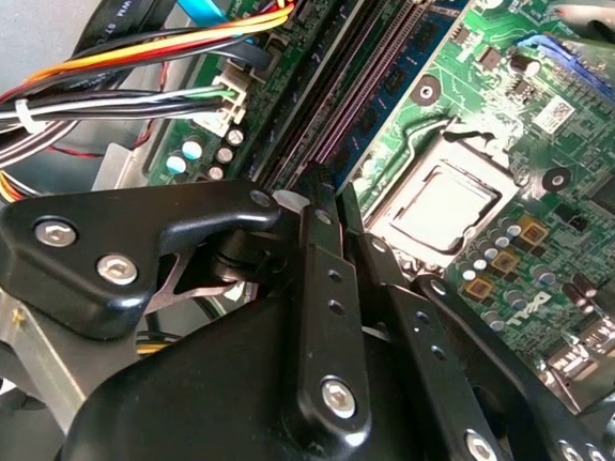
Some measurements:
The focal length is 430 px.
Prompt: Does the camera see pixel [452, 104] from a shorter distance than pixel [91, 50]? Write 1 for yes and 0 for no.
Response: 0

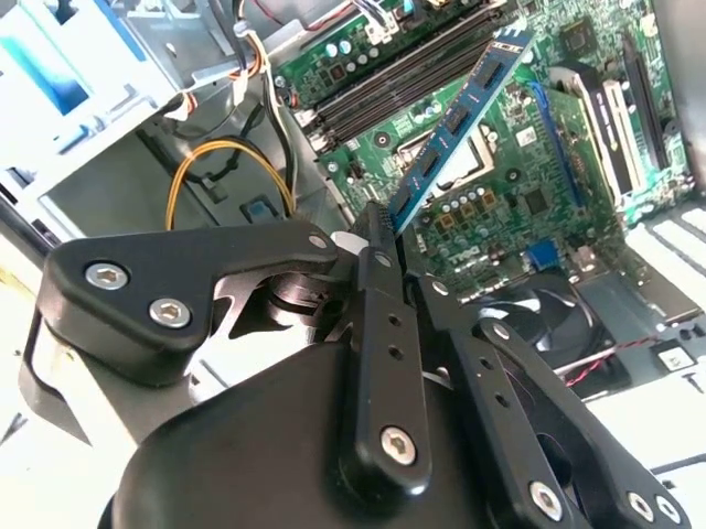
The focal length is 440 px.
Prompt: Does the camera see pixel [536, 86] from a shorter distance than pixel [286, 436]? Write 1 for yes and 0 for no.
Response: 0

